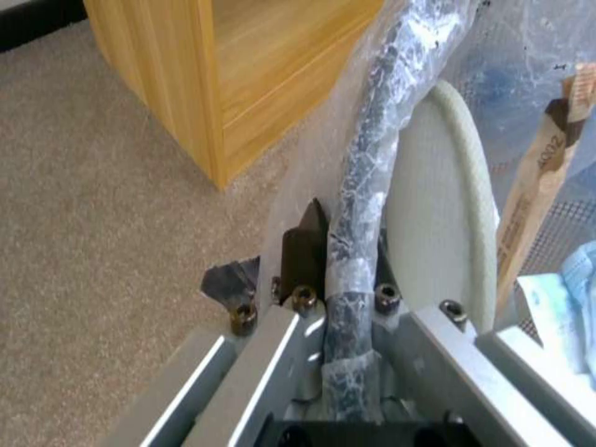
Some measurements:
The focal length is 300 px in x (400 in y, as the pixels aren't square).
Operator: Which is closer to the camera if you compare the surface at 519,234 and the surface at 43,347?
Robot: The surface at 519,234
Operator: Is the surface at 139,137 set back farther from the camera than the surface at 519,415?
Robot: Yes
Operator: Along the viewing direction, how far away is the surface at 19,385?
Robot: About 0.342 metres
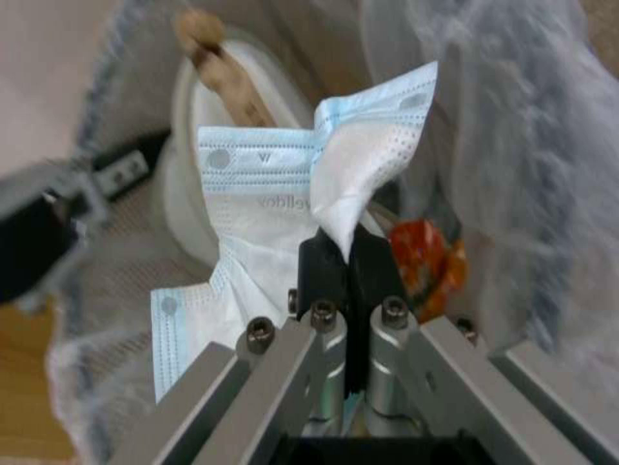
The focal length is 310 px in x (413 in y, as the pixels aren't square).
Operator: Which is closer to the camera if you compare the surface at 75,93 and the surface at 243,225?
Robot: The surface at 243,225
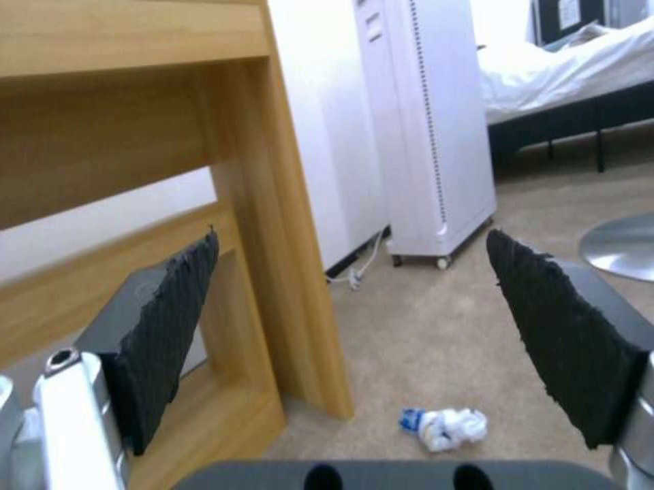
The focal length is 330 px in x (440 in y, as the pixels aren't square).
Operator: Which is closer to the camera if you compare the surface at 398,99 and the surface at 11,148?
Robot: The surface at 11,148
